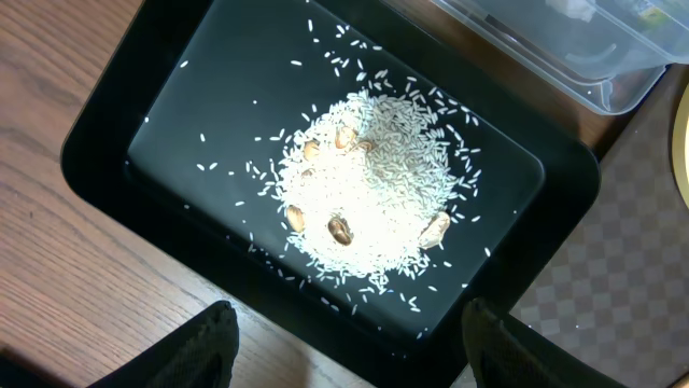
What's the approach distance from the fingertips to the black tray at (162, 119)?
16.1 cm.
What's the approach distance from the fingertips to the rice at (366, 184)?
14.0 cm.
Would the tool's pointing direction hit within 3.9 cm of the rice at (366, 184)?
Yes.
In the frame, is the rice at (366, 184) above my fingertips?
Yes.
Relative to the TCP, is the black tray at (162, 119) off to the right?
No.
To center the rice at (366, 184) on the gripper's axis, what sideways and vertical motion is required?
Right by 1.3 cm; down by 2.4 cm.
